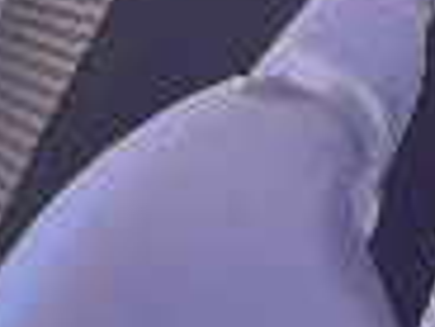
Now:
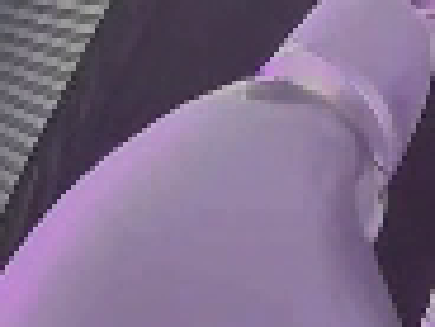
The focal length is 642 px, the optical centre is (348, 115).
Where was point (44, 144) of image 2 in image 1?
[54, 126]
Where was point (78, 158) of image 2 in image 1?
[86, 143]
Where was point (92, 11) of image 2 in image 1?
out of view
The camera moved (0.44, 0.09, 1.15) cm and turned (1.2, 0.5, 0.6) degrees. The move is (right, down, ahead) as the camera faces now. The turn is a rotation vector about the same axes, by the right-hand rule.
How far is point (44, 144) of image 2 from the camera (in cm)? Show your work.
In image 1: (54, 126)
Lens distortion: too large to triangulate
Depth by eye ≈ 118.9 cm
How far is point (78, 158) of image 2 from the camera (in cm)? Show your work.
In image 1: (86, 143)
Lens distortion: too large to triangulate
Depth by eye ≈ 110.7 cm
